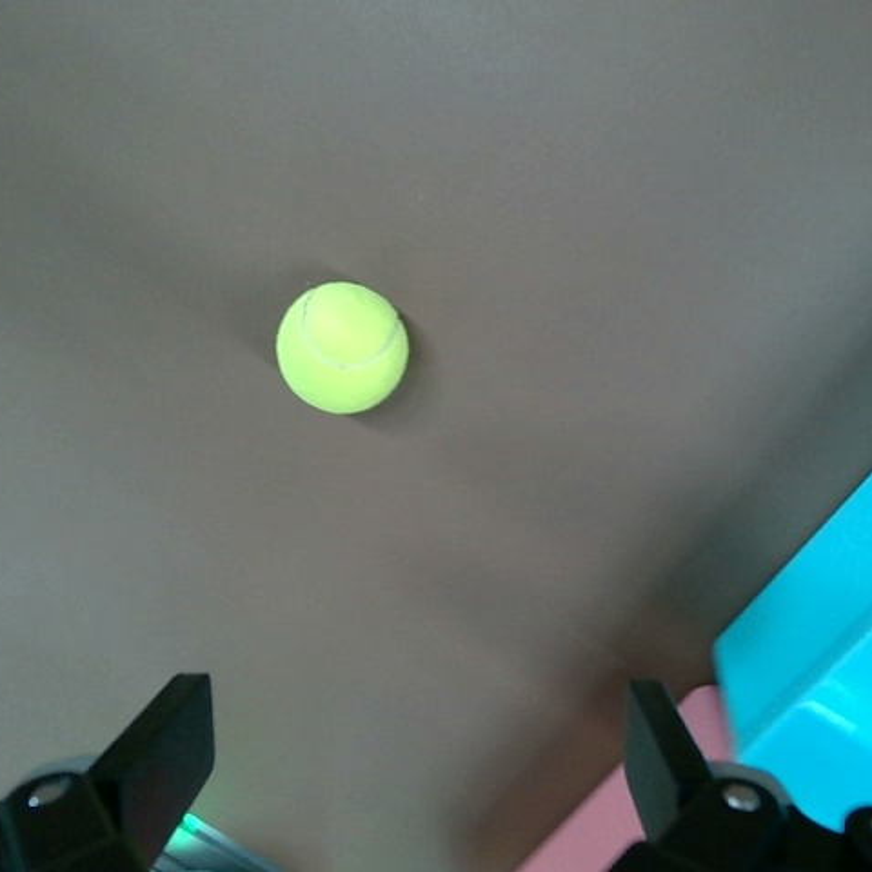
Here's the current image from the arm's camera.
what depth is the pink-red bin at approximately 0.425 metres
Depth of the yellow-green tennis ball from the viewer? approximately 0.347 metres
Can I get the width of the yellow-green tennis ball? approximately 0.068 metres
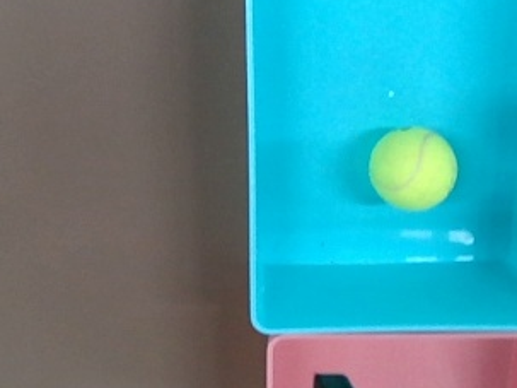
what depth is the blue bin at approximately 0.549 metres
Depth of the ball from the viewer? approximately 0.504 metres
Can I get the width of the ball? approximately 0.067 metres
